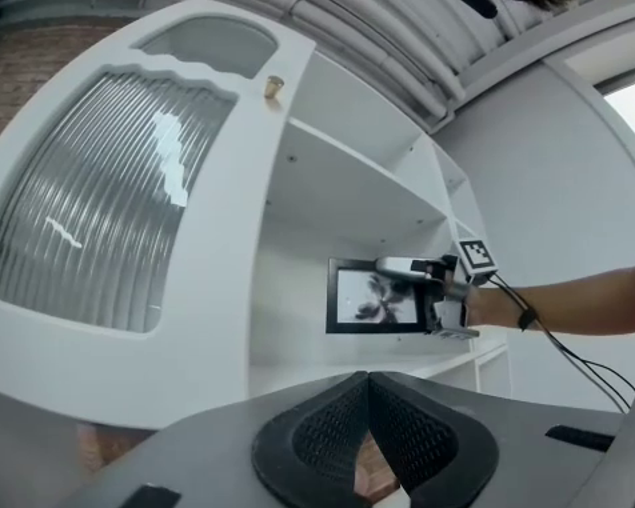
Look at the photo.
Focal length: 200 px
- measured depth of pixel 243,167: 18 centimeters
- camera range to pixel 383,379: 9 centimeters
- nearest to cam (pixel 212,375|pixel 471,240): Pixel 212,375
